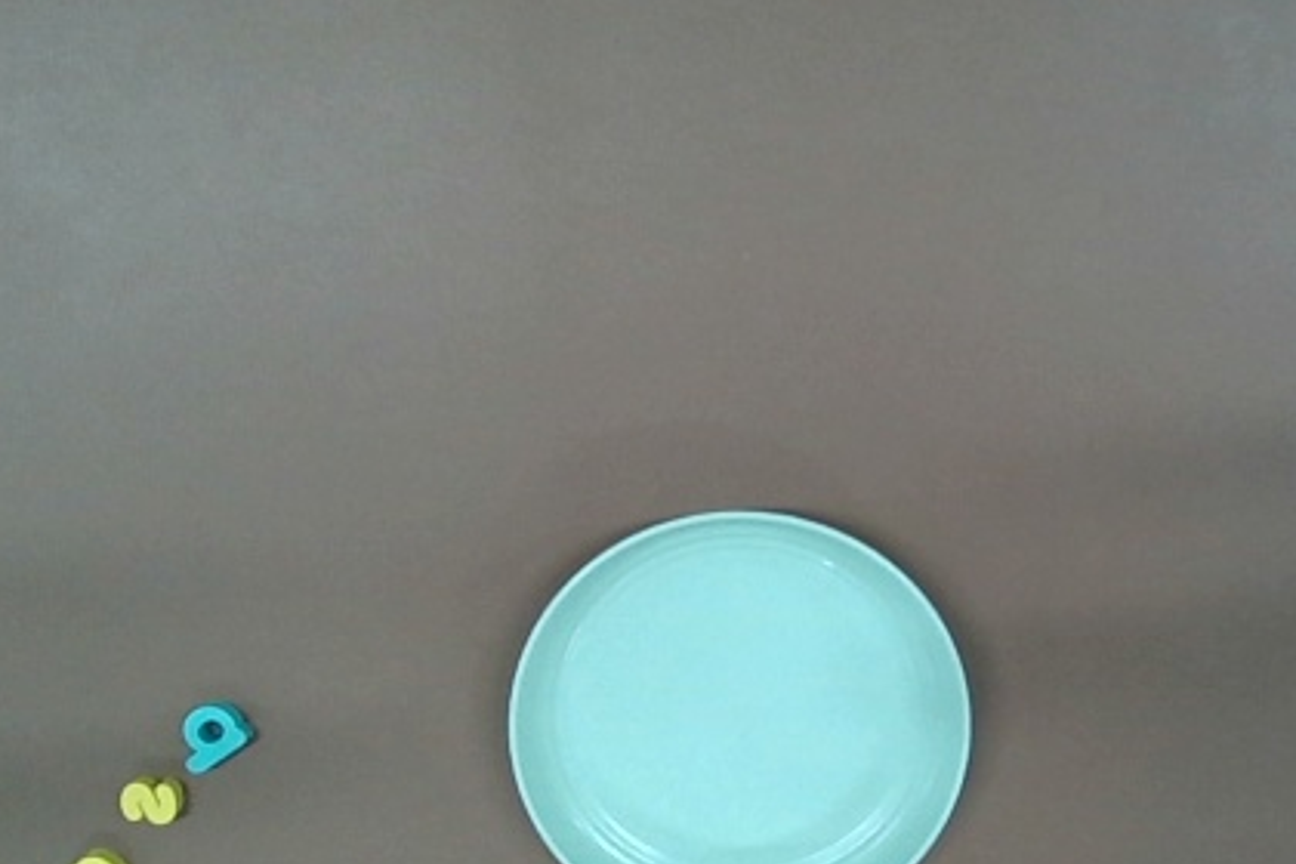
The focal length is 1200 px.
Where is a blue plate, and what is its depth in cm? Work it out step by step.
Pixel: (739, 698)
Opposite edges: (510, 726), (970, 726)
Span in the image = 970 - 510 = 460 px
Physical span ≈ 19.7 cm
Depth = focal length × physical span / span in the image = 1200 × 19.7 / 460 = 51.4 cm
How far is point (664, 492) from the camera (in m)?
0.512
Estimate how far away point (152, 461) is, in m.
0.504
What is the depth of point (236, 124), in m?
0.472
